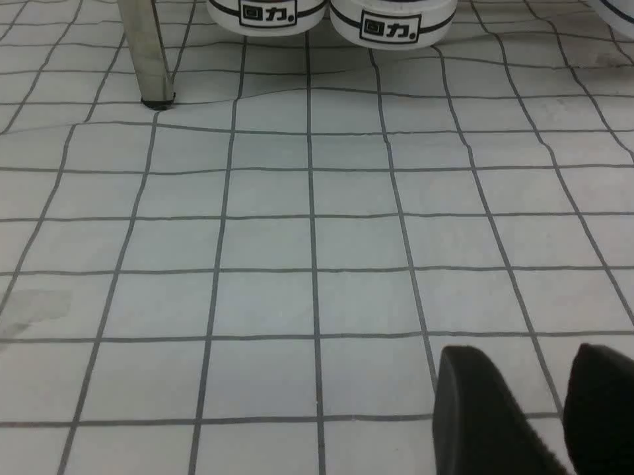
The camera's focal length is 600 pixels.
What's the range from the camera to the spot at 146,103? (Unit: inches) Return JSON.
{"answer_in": 15.4}
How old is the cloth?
Can't tell from the photo
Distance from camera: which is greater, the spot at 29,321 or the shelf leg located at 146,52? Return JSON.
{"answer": "shelf leg located at 146,52"}
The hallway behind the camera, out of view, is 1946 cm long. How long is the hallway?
The hallway is 1946 cm long.
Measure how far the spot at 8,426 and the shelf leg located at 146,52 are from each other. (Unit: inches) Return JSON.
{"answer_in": 9.3}
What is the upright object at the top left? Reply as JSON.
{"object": "metal leg"}
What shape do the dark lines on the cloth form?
Roughly rectangular grid cells
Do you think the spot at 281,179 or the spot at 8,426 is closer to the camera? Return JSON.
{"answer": "spot at 8,426"}
